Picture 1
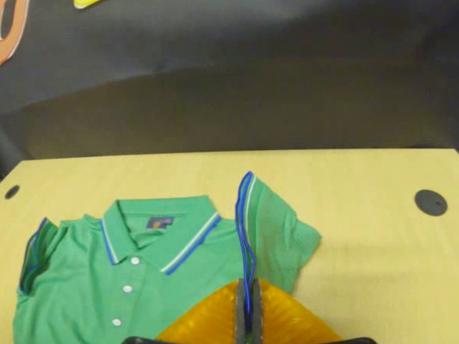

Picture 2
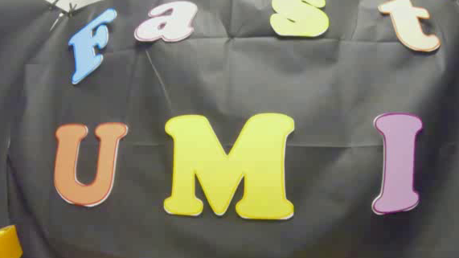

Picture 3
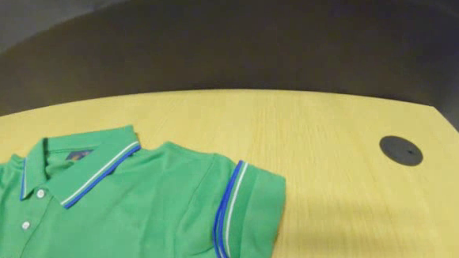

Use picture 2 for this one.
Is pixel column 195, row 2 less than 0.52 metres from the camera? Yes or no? No
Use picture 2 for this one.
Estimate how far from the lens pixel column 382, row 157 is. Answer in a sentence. Pixel column 382, row 157 appears at a camera distance of 0.608 metres.
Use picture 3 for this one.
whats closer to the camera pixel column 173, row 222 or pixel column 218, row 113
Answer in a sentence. For pixel column 173, row 222 versus pixel column 218, row 113, closer to the camera is pixel column 173, row 222.
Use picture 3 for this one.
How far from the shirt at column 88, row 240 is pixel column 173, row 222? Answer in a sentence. From pixel column 173, row 222 to the shirt at column 88, row 240 it is 0.073 metres.
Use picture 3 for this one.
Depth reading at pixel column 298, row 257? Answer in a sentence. The distance between the camera and pixel column 298, row 257 comes out to 0.145 metres.
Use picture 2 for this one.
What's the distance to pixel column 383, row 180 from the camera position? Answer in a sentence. The camera sees pixel column 383, row 180 at a depth of 0.587 metres.
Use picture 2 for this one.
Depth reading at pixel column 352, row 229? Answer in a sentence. Looking through the camera, pixel column 352, row 229 is about 0.580 metres away.
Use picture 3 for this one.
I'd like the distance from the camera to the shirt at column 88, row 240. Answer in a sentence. The distance from the camera to the shirt at column 88, row 240 is 0.158 metres.
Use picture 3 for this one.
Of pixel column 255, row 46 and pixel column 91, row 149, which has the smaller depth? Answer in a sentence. Comparing pixel column 255, row 46 and pixel column 91, row 149, the smaller distance from the camera belongs to pixel column 91, row 149.
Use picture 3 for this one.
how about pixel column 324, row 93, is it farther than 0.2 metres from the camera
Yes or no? Yes
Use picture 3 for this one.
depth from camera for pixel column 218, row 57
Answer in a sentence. In camera coordinates, pixel column 218, row 57 has a depth of 0.342 metres.
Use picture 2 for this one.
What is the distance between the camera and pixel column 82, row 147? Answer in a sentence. From the lens, pixel column 82, row 147 is about 0.754 metres away.
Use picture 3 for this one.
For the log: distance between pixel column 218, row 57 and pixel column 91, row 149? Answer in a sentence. Measured point to point, pixel column 218, row 57 and pixel column 91, row 149 are 0.213 metres apart.
